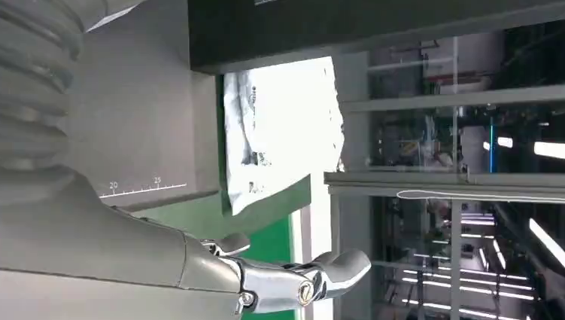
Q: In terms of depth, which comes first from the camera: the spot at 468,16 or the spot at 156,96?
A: The spot at 468,16.
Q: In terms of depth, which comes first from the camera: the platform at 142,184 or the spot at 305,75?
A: The platform at 142,184.
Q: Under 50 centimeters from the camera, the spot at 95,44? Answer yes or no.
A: Yes.
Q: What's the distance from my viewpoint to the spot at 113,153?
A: 29.1 centimeters.
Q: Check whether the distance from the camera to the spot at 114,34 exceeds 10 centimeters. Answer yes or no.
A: Yes.
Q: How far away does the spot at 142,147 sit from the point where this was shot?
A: 31.8 centimeters.
